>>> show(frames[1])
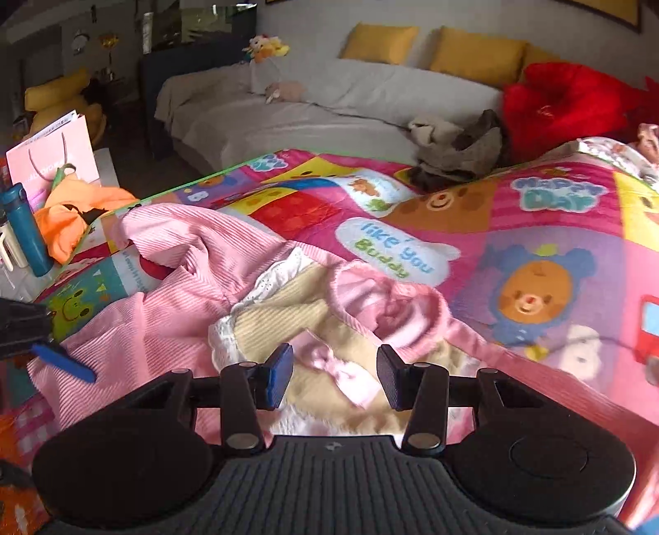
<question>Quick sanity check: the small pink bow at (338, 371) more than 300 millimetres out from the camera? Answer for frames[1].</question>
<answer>no</answer>
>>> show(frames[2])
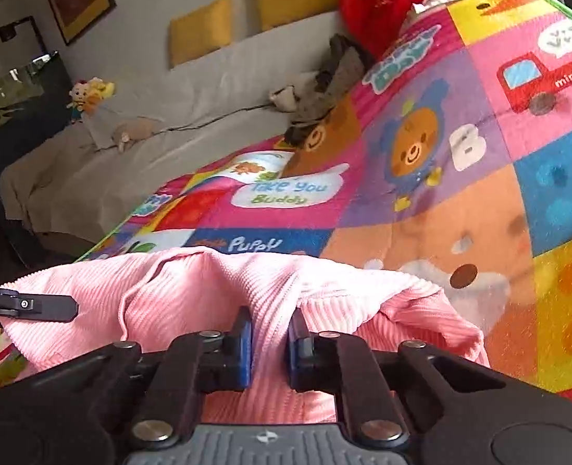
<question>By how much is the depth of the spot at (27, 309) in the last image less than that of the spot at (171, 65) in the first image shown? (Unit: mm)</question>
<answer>1349</answer>
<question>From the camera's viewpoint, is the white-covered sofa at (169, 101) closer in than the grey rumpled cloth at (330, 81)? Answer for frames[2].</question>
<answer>no</answer>
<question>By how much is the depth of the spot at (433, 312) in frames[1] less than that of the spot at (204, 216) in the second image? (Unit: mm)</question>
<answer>235</answer>
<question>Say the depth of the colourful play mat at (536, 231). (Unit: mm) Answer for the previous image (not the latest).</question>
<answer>310</answer>
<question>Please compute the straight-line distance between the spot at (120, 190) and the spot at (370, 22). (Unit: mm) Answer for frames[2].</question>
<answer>935</answer>
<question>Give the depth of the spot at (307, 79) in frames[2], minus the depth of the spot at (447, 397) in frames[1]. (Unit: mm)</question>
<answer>1053</answer>
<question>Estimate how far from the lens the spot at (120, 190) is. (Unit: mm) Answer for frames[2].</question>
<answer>1197</answer>
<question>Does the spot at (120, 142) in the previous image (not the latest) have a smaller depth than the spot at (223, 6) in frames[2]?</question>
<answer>no</answer>
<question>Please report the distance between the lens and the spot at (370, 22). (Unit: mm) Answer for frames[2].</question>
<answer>950</answer>
